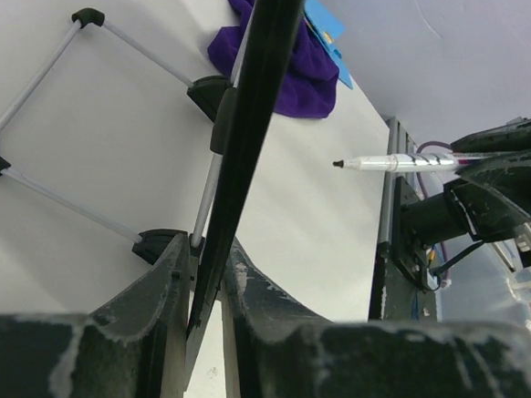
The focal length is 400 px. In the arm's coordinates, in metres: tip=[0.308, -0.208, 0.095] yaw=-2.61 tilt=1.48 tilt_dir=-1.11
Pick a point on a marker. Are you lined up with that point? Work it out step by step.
Marker: pixel (427, 160)
Where the gripper would land if lowered vertically: (97, 304)
Offset right in the image ~ 0.114 m
Offset up in the image ~ 0.063 m
Image right, in the arm's axes = (cos(yaw), sin(yaw)) = (cos(-2.61), sin(-2.61)) = (-0.862, -0.507)
Image up, in the arm's axes = (-sin(yaw), cos(yaw)) = (0.507, -0.862)
Move = offset right * image right + offset up * image up = 0.114 * (-0.862, -0.507) + 0.063 * (0.507, -0.862) = (-0.066, -0.112) m
Target = tip + move = (0.308, -0.208) + (-0.066, -0.112) = (0.242, -0.320) m
Length of the move = sqrt((-0.066)**2 + (-0.112)**2) = 0.130 m
Lined up (within 0.02 m)? 0.130 >= 0.02, so no
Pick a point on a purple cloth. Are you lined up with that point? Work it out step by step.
Purple cloth: pixel (307, 94)
Where the gripper would land if lowered vertically: (97, 304)
Offset right in the image ~ 0.224 m
Offset up in the image ~ 0.298 m
Image right, in the arm's axes = (cos(yaw), sin(yaw)) = (cos(-2.61), sin(-2.61)) = (-0.862, -0.507)
Image up, in the arm's axes = (-sin(yaw), cos(yaw)) = (0.507, -0.862)
Move = offset right * image right + offset up * image up = 0.224 * (-0.862, -0.507) + 0.298 * (0.507, -0.862) = (-0.042, -0.370) m
Target = tip + move = (0.308, -0.208) + (-0.042, -0.370) = (0.266, -0.578) m
Length of the move = sqrt((-0.042)**2 + (-0.370)**2) = 0.372 m
Lined up (within 0.02 m)? 0.372 >= 0.02, so no
